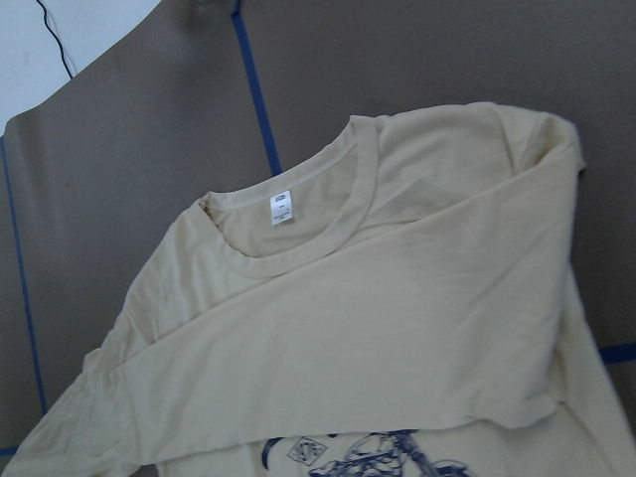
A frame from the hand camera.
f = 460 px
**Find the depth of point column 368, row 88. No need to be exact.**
The depth is 14 in.

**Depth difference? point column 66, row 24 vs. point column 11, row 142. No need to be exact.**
Roughly 5 in.

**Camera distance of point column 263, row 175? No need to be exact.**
Roughly 16 in from the viewpoint.

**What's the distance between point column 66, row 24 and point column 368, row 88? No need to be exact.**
Close to 24 in.

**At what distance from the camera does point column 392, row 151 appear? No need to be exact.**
Looks like 13 in.

